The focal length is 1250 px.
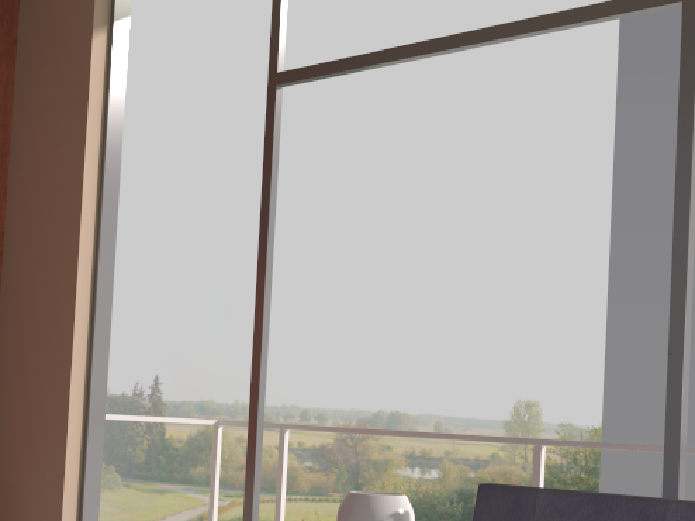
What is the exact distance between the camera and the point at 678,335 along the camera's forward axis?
11.7ft

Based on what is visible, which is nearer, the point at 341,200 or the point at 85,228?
the point at 85,228

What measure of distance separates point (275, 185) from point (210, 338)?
1762 cm

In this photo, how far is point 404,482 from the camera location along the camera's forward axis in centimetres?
2246

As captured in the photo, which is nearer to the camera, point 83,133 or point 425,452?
point 83,133

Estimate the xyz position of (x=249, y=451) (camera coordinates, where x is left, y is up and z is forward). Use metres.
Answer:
(0.37, -0.72, 4.66)

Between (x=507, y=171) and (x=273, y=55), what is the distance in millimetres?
18917

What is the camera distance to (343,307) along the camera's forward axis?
2267 centimetres

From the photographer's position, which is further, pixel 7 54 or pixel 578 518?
pixel 7 54

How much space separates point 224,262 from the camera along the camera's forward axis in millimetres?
22407

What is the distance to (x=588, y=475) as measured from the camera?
907 inches

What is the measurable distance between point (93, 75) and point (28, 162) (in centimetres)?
54

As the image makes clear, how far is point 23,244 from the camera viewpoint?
5.58 m

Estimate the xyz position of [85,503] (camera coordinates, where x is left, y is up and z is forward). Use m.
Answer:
(1.12, -1.03, 5.21)

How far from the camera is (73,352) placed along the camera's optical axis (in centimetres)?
525

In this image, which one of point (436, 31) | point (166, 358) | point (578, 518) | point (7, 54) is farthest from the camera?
point (436, 31)

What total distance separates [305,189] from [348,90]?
199cm

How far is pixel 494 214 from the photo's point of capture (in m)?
23.3

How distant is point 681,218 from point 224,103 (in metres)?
19.6

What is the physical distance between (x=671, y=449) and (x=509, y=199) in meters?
20.1

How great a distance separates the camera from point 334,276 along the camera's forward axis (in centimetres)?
2272

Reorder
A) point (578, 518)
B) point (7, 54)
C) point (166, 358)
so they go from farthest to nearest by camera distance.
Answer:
point (166, 358) → point (7, 54) → point (578, 518)

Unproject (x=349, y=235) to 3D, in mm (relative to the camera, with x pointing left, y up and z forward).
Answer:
(-32, 438, 22855)
